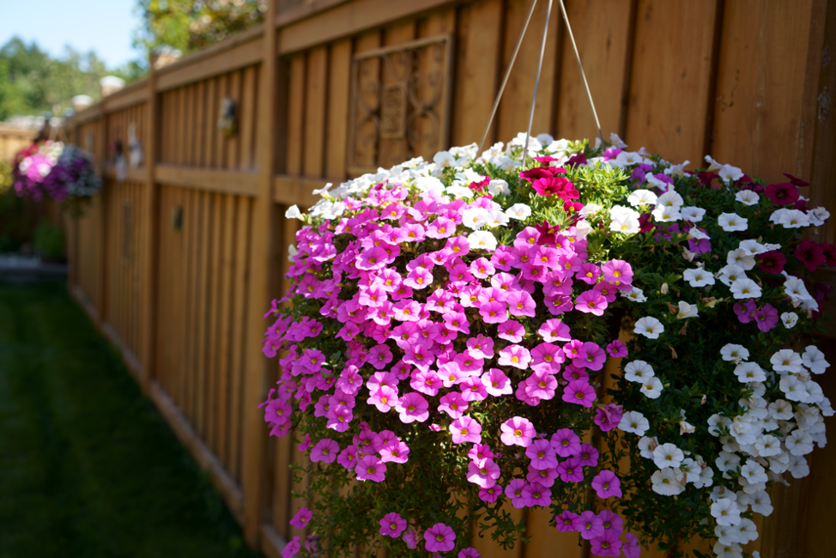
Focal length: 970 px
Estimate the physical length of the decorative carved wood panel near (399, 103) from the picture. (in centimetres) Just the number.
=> 51.9
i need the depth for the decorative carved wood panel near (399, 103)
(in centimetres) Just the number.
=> 324.8
